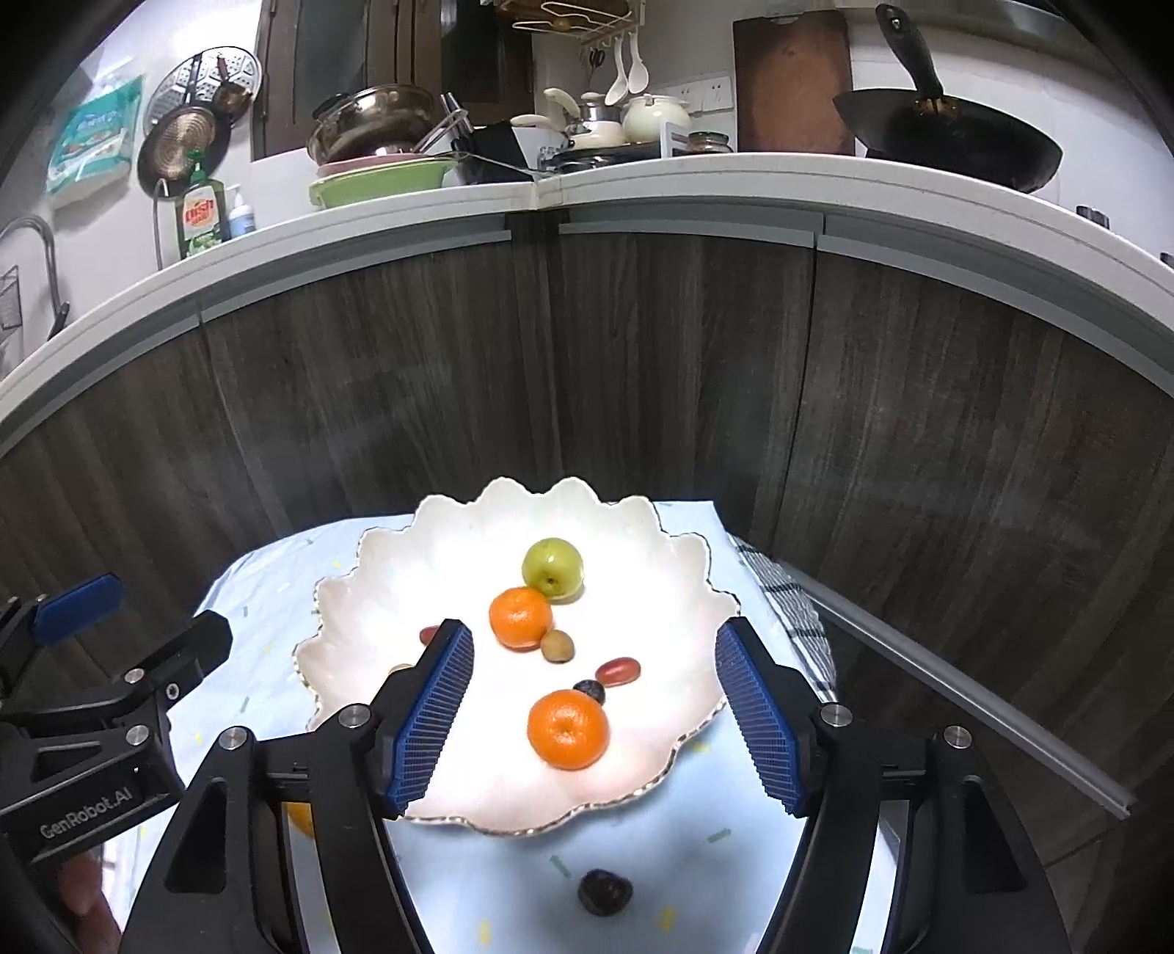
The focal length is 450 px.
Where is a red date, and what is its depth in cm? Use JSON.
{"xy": [618, 670], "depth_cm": 27.8}
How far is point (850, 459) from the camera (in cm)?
33.4
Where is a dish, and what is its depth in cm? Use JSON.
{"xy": [367, 573], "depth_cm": 31.5}
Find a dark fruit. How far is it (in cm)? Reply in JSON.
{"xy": [606, 892], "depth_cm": 15.8}
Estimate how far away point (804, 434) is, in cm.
36.3
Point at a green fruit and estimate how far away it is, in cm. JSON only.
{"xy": [552, 569], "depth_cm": 32.6}
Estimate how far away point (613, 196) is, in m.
0.385
